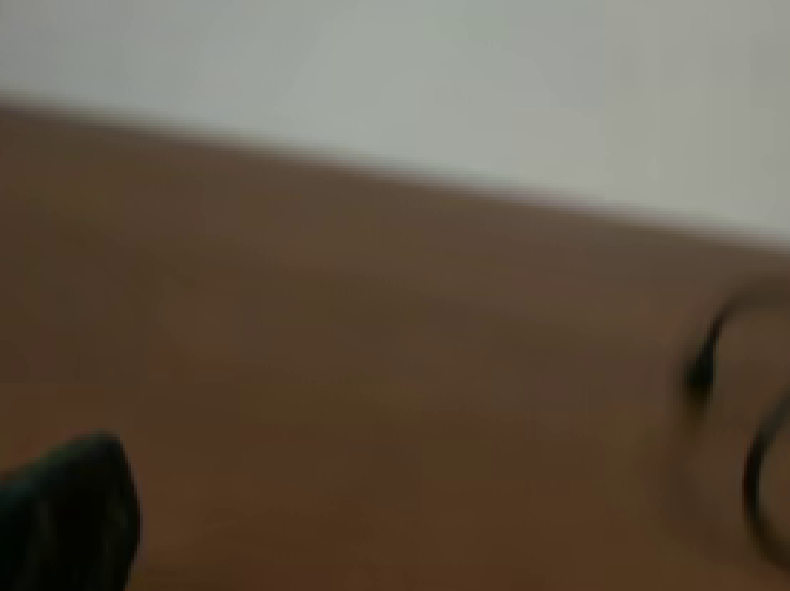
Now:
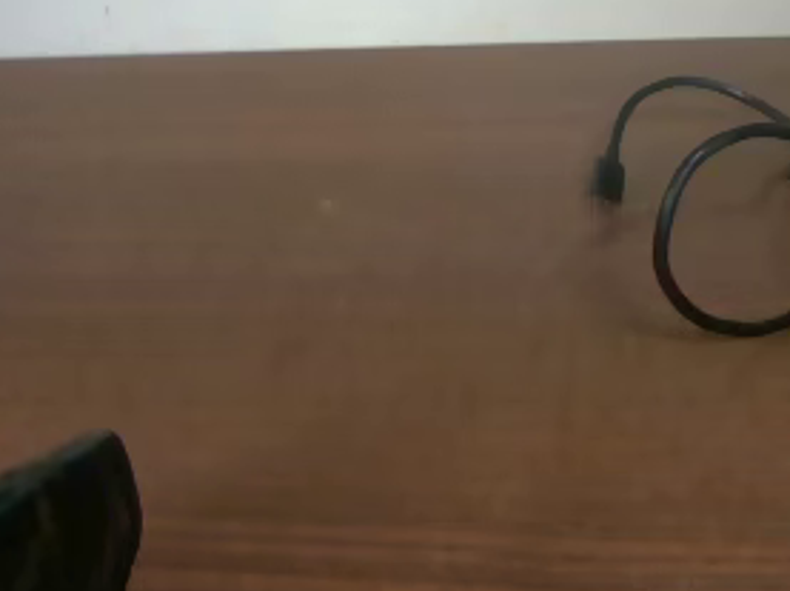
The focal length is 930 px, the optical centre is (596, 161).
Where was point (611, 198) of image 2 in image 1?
[700, 393]
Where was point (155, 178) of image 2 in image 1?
[273, 275]
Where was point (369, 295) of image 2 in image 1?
[454, 441]
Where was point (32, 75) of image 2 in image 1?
[178, 148]
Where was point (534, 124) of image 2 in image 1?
[632, 300]
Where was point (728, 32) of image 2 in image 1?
out of view
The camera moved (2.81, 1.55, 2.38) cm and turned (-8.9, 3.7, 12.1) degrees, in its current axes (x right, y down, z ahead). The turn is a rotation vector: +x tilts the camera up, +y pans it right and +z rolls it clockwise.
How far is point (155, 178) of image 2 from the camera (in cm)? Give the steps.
Same point in image 1: (273, 275)
Lens distortion: small
With the camera's turn undone = (273, 275) rotated by (8.9, -3.7, -12.1) degrees = (226, 204)
Parallax in x = 226 - 155 = 71 px
Pixels from centre = 226 - 596 = -370 px
Depth = (focal length × move right - pixels from centre × move ahead) / parallax = (930 × 2.81 - (-370) × 2.38) / 71 = (2613.3 - (-880.6)) / 71 = 3493.9 / 71 = 49.2 cm
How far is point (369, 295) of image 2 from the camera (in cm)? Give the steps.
Same point in image 1: (454, 441)
Lens distortion: small
With the camera's turn undone = (454, 441) rotated by (8.9, -3.7, -12.1) degrees = (444, 321)
Parallax in x = 444 - 369 = 75 px
Pixels from centre = 444 - 596 = -152 px
Depth = (focal length × move right - pixels from centre × move ahead) / parallax = (930 × 2.81 - (-152) × 2.38) / 75 = (2613.3 - (-361.76)) / 75 = 2975.06 / 75 = 39.7 cm
